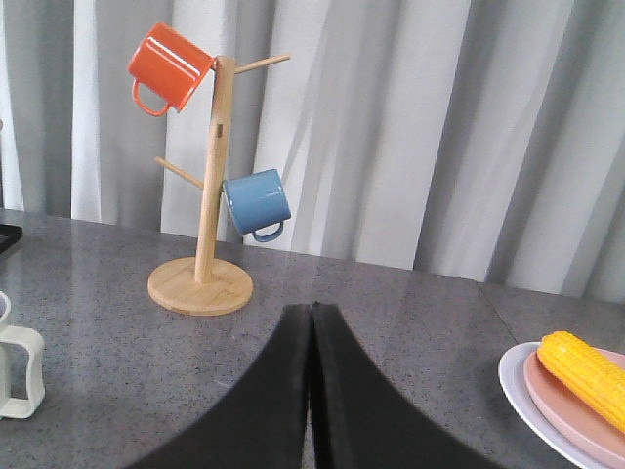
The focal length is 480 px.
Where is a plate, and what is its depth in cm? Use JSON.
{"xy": [513, 361], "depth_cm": 52.8}
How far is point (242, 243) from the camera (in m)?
0.765
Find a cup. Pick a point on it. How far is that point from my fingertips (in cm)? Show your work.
Where the fingertips would meet: at (318, 354), depth ≈ 11.7 cm
Cup: at (255, 197), depth ≈ 55.5 cm
Ahead = object depth - fingertip depth = 55.5 - 11.7 = 43.8 cm
Right of the fingertips ≈ -7.1 cm
Down from the fingertips ≈ -6.3 cm
Straight-line distance = √(ahead² + right² + down²) = √(43.8² + (-7.1)² + (-6.3)²) = 44.8 cm
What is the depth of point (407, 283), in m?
0.734
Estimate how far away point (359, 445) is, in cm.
6.1
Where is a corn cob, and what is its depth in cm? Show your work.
Position in the image: (596, 380)
Edge pixels: (576, 394), (605, 358)
Size in pixels = √((605 - 576)² + (394 - 358)²) = 46 px
Real size ≈ 4.8 cm
Depth = focal length · real size / size in pixels = 480 · 4.8 / 46 = 50.1 cm
